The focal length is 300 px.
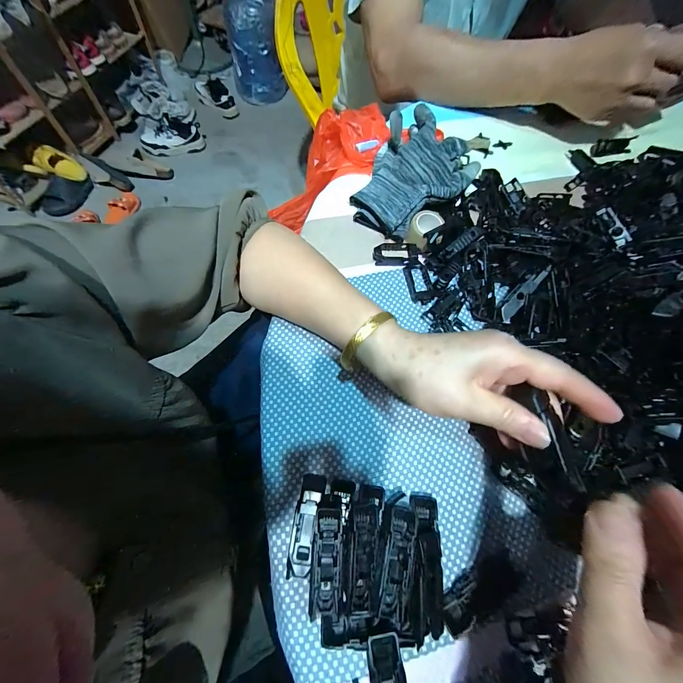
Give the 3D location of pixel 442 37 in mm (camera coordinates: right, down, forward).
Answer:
(133, -401, 400)

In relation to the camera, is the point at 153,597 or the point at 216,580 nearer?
the point at 153,597

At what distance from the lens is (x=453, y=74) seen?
0.42 m

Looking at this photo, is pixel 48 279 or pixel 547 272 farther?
pixel 547 272

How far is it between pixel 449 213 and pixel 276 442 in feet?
1.02

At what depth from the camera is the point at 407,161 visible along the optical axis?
0.35 meters

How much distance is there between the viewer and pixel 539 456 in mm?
252

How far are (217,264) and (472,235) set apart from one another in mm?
244

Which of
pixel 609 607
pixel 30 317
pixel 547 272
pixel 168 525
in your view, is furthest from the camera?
pixel 547 272

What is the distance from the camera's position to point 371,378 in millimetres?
280

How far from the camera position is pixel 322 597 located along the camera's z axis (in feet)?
0.67

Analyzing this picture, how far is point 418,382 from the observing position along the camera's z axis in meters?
0.18

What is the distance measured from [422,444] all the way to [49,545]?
26.3 centimetres

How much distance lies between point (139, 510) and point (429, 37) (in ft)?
2.02

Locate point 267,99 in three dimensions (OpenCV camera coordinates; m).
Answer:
(-0.438, -1.443, 1.811)

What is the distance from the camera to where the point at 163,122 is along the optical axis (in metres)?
1.49

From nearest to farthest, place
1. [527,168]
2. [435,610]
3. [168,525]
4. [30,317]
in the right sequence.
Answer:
[30,317], [435,610], [168,525], [527,168]

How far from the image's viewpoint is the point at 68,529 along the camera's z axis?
0.20m

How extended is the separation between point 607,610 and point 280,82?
2286 millimetres

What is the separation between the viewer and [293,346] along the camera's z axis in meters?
0.29

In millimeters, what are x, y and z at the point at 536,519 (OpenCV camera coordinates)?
(156, 142, 243)

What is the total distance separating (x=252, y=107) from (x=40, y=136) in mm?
1059

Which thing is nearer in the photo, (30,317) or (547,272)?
(30,317)
